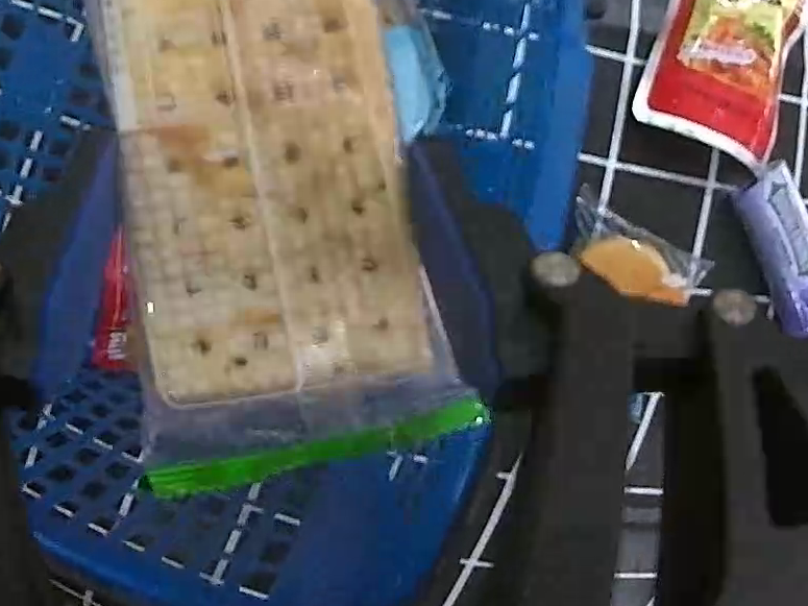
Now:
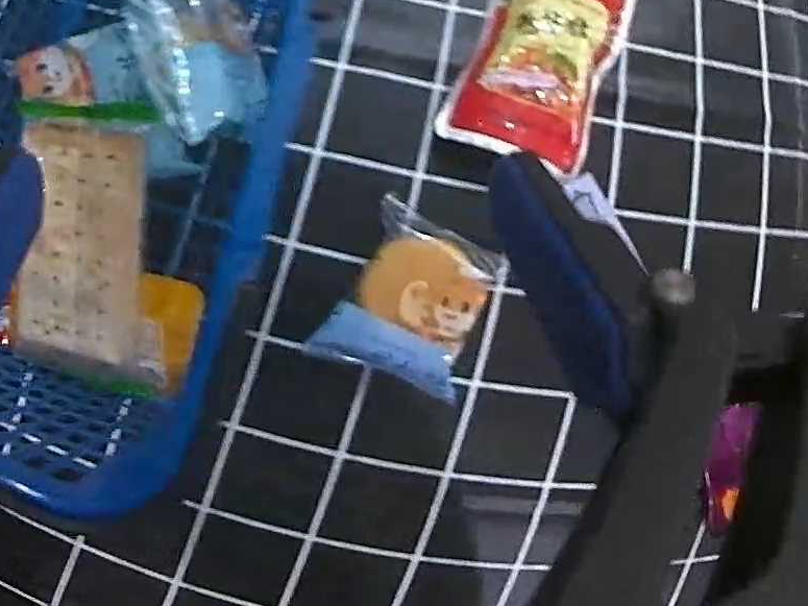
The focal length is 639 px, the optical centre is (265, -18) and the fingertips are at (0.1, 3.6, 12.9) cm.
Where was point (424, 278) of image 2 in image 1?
[624, 285]
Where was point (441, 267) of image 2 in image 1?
[641, 273]
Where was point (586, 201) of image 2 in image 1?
[782, 194]
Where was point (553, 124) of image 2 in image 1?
[750, 105]
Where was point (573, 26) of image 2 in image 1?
out of view
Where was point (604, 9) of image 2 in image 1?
out of view
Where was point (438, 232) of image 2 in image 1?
[633, 231]
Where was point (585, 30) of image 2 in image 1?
out of view
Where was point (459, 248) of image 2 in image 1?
[657, 251]
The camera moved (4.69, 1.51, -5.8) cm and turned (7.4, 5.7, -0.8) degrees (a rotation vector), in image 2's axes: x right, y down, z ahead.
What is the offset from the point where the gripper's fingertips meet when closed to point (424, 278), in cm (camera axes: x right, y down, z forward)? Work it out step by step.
In image 1: (624, 285)
Lens distortion: too large to triangulate
Estimated depth ≈ 24.6 cm
Right of the camera ≈ 6.8 cm
Down from the camera ≈ 12.6 cm
From the fingertips = (right, down, depth) - fingertips = (6.8, 12.6, 24.6) - (0.1, 3.6, 12.9) = (6.7, 9.0, 11.7) cm
Between the fingers? no
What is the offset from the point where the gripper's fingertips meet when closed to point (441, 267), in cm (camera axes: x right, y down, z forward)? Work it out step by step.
In image 1: (641, 273)
Lens distortion: too large to triangulate
Estimated depth ≈ 24.7 cm
Right of the camera ≈ 7.5 cm
Down from the camera ≈ 12.2 cm
From the fingertips = (right, down, depth) - fingertips = (7.5, 12.2, 24.7) - (0.1, 3.6, 12.9) = (7.4, 8.6, 11.8) cm
Between the fingers? no
